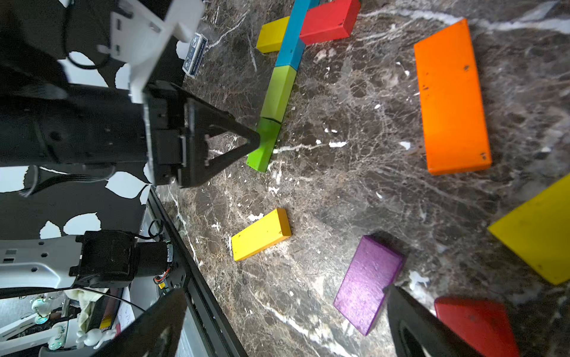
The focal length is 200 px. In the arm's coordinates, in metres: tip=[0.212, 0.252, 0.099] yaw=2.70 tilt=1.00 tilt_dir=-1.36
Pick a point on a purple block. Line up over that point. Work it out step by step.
Purple block: at (377, 263)
Going straight down, the gripper lands at: (354, 278)
Gap right in the image ≈ 0.018 m
Gap up in the image ≈ 0.011 m
Image right, in the arm's axes = (cos(yaw), sin(yaw)) = (cos(2.70), sin(2.70)) = (-0.904, 0.427)
Image up, in the arm's axes = (-sin(yaw), cos(yaw)) = (-0.427, -0.904)
Move = gap right × image right + gap up × image up = 0.018 × (-0.904, 0.427) + 0.011 × (-0.427, -0.904) = (-0.021, -0.002) m
Goal = tip + move = (0.212, 0.252) + (-0.021, -0.002) = (0.191, 0.250) m
Length of the move = √((-0.021)² + (-0.002)²) = 0.021 m
Lined up before the move (within 0.02 m)? 0.021 ≥ 0.02, so no
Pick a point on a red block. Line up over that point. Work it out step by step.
Red block: at (331, 19)
Going straight down, the gripper lands at: (354, 278)
Gap right in the image ≈ 0.002 m
Gap up in the image ≈ 0.225 m
Image right, in the arm's axes = (cos(yaw), sin(yaw)) = (cos(2.70), sin(2.70)) = (-0.904, 0.427)
Image up, in the arm's axes = (-sin(yaw), cos(yaw)) = (-0.427, -0.904)
Move = gap right × image right + gap up × image up = 0.002 × (-0.904, 0.427) + 0.225 × (-0.427, -0.904) = (-0.098, -0.203) m
Goal = tip + move = (0.212, 0.252) + (-0.098, -0.203) = (0.114, 0.049) m
Length of the move = √((-0.098)² + (-0.203)²) = 0.225 m
Lined up before the move (within 0.02 m)? 0.225 ≥ 0.02, so no
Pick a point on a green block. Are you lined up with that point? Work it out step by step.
Green block: at (283, 75)
Going straight down, the gripper lands at: (354, 278)
Gap right in the image ≈ -0.064 m
Gap up in the image ≈ 0.204 m
Image right, in the arm's axes = (cos(yaw), sin(yaw)) = (cos(2.70), sin(2.70)) = (-0.904, 0.427)
Image up, in the arm's axes = (-sin(yaw), cos(yaw)) = (-0.427, -0.904)
Move = gap right × image right + gap up × image up = -0.064 × (-0.904, 0.427) + 0.204 × (-0.427, -0.904) = (-0.029, -0.212) m
Goal = tip + move = (0.212, 0.252) + (-0.029, -0.212) = (0.183, 0.040) m
Length of the move = √((-0.029)² + (-0.212)²) = 0.214 m
Lined up (within 0.02 m)? 0.214 ≥ 0.02, so no
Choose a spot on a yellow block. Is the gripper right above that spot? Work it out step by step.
Yellow block: at (270, 231)
Going straight down, the gripper lands at: (354, 278)
Gap right in the image ≈ -0.090 m
Gap up in the image ≈ 0.035 m
Image right, in the arm's axes = (cos(yaw), sin(yaw)) = (cos(2.70), sin(2.70)) = (-0.904, 0.427)
Image up, in the arm's axes = (-sin(yaw), cos(yaw)) = (-0.427, -0.904)
Move = gap right × image right + gap up × image up = -0.090 × (-0.904, 0.427) + 0.035 × (-0.427, -0.904) = (0.066, -0.070) m
Goal = tip + move = (0.212, 0.252) + (0.066, -0.070) = (0.278, 0.182) m
Length of the move = √(0.066² + (-0.070)²) = 0.096 m
Lined up (within 0.02 m)? 0.096 ≥ 0.02, so no
